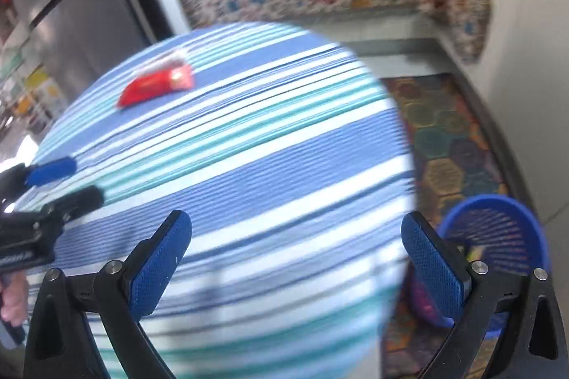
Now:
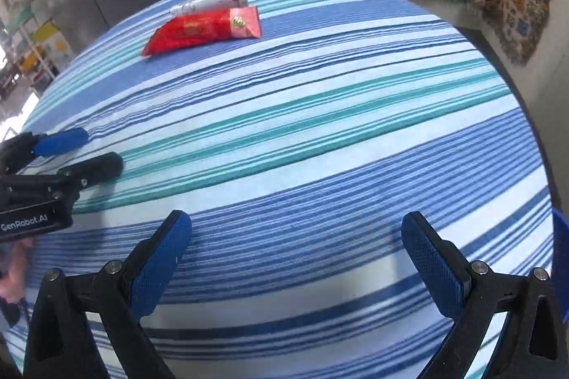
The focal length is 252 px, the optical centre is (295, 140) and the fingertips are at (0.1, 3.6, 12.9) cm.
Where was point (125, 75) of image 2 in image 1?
[106, 122]
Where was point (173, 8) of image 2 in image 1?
[138, 66]
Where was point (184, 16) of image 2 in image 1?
[141, 77]
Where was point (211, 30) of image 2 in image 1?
[161, 86]
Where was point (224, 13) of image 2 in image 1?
[166, 74]
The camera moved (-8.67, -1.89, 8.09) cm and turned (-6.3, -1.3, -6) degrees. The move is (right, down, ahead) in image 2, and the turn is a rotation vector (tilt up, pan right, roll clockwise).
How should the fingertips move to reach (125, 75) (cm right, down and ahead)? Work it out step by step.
In image 1: (106, 122)
Lens distortion: too large to triangulate
Depth ≈ 22.9 cm
Right of the camera ≈ -19.0 cm
Down from the camera ≈ -7.3 cm
From the fingertips = (right, down, depth) - fingertips = (-19.0, -7.3, 22.9) - (0.1, 3.6, 12.9) = (-19.1, -10.9, 10.0) cm
Between the fingers? no
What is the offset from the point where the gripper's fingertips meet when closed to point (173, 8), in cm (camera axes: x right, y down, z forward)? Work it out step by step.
In image 1: (138, 66)
Lens distortion: too large to triangulate
Depth ≈ 20.2 cm
Right of the camera ≈ -11.9 cm
Down from the camera ≈ -12.9 cm
From the fingertips = (right, down, depth) - fingertips = (-11.9, -12.9, 20.2) - (0.1, 3.6, 12.9) = (-12.0, -16.5, 7.3) cm
Between the fingers? no
